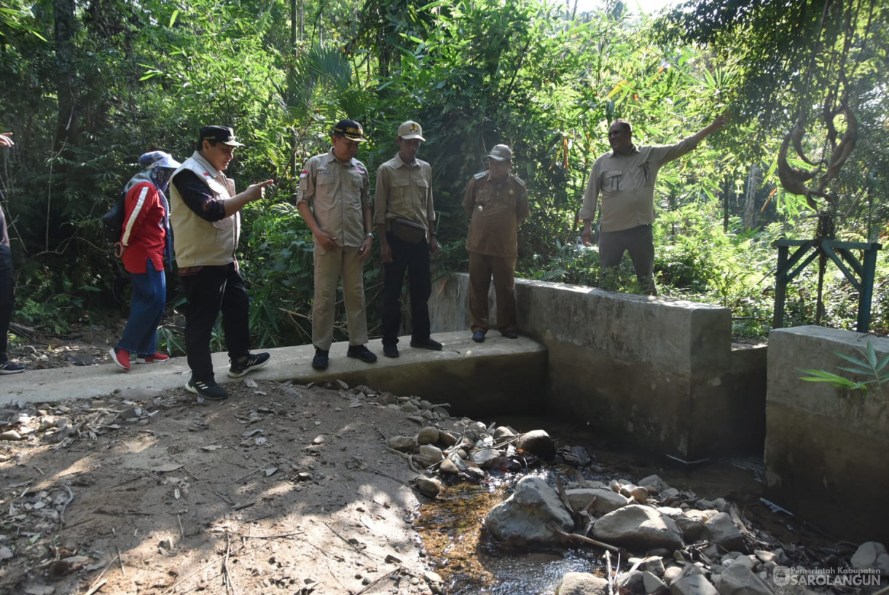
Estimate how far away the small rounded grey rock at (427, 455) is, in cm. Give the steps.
Edges: (413, 456), (444, 456)
Actual size ≈ 18.7 cm
Size in the image = 444 − 413 = 31 px
Focal length ≈ 620 px
Distance = focal length × actual size ÷ size in the image = 620 × 18.7 ÷ 31 = 374.0 cm
